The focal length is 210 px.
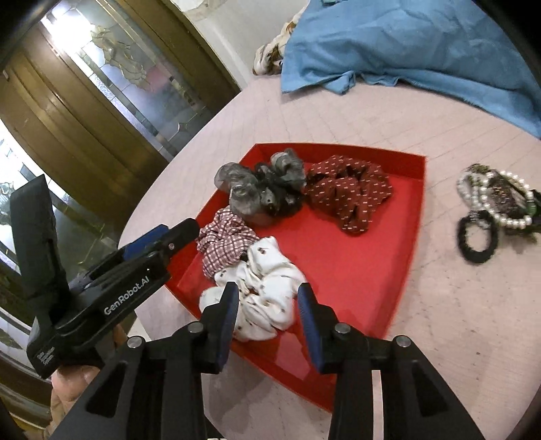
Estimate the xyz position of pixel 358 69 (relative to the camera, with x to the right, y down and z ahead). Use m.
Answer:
(0.209, -0.376, 0.329)

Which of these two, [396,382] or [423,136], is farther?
[423,136]

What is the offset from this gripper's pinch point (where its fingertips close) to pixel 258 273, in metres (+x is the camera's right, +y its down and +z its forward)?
(-0.008, -0.003, 0.043)

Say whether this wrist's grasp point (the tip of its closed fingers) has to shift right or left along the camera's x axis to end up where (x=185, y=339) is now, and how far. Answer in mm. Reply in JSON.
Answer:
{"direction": "left", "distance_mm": 32}

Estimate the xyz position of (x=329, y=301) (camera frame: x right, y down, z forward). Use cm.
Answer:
(5.1, 5.7, 16.1)

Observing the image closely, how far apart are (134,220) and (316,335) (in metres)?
0.58

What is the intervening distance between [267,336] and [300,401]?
0.210ft

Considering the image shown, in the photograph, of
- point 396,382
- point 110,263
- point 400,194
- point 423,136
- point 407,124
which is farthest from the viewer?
point 407,124

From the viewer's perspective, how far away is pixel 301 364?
0.465 ft

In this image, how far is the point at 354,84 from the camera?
34.9cm

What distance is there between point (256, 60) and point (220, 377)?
3.091 ft

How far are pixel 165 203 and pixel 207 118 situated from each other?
75.2 centimetres

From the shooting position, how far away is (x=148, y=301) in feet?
0.90

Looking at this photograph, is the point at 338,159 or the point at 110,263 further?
the point at 338,159

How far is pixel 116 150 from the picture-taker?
679 mm

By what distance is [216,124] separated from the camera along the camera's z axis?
55.7 cm

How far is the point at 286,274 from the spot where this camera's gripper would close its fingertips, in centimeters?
3.4

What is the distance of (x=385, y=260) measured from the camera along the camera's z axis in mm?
157

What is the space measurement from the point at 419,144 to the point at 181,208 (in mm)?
403

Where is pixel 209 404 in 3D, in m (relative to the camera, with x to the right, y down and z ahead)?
(-0.060, 0.176, 0.152)

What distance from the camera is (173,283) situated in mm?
241

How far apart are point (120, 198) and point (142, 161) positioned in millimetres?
198

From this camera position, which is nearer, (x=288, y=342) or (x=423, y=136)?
(x=288, y=342)

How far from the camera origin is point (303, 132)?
32.0cm

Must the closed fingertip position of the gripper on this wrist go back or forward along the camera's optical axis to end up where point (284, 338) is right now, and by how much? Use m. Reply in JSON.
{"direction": "forward", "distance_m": 0.030}

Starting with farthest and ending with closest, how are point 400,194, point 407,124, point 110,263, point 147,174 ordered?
point 147,174 → point 407,124 → point 400,194 → point 110,263

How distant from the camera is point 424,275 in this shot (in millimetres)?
135
